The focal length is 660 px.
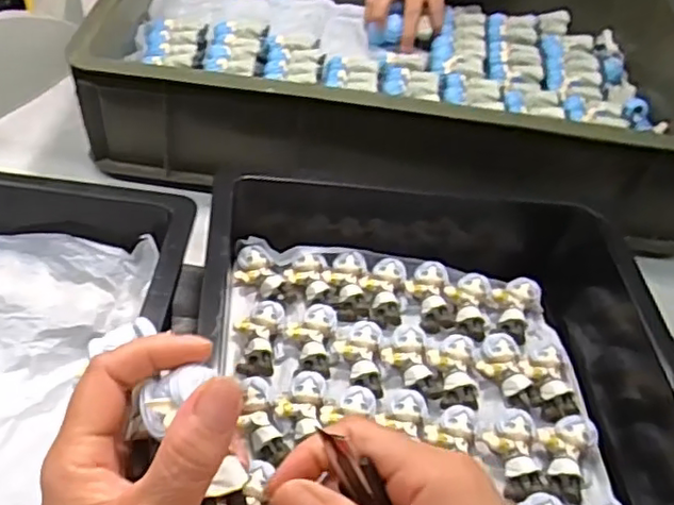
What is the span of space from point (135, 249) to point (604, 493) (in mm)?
363

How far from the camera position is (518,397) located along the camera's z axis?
487mm

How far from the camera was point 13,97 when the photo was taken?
640mm

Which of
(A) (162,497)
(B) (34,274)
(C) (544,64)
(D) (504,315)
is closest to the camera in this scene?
(A) (162,497)

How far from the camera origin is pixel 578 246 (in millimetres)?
547

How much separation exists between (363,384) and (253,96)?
0.28 meters

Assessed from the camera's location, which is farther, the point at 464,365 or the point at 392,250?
the point at 392,250

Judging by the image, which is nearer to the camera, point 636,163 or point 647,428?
point 647,428

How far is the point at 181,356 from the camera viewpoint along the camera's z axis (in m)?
0.23

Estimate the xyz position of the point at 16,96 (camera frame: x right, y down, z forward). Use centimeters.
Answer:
(-32.2, -15.7, 64.4)

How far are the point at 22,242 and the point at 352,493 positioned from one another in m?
0.34

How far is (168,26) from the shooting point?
70.7cm

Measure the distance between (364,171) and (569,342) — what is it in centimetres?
22.4

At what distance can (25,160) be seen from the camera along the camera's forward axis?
0.61 metres

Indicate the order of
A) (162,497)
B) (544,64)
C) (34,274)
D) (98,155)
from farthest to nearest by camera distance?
(544,64) > (98,155) > (34,274) > (162,497)

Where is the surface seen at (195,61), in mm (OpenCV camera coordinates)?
(-145, -191, 675)

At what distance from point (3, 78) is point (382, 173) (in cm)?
37.8

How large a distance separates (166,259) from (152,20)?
1.262ft

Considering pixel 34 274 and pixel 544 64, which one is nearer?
pixel 34 274

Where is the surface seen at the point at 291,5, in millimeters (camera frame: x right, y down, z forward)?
(-58, -284, 804)

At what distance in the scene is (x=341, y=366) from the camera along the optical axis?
0.49m

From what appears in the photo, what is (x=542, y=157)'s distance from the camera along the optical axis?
569 mm

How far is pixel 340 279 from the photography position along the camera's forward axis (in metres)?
0.53
